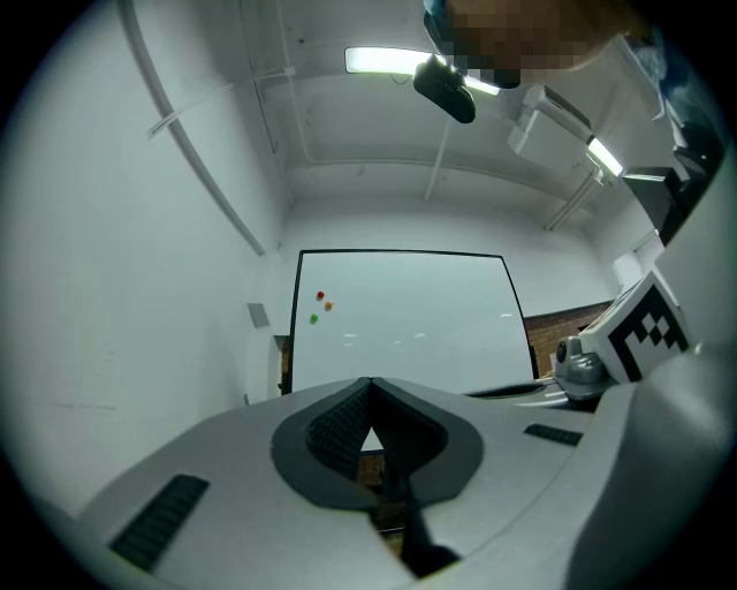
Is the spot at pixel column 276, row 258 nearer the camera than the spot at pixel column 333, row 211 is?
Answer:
yep
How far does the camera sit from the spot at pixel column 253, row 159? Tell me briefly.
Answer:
Around 108 cm.
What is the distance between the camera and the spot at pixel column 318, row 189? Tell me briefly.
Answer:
The depth is 187 cm.
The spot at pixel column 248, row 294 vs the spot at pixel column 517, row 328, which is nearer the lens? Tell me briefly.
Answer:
I'd say the spot at pixel column 517, row 328.
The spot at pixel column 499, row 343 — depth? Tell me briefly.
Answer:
The depth is 71 cm.
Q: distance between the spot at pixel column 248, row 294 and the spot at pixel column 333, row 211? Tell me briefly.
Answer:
roughly 129 cm
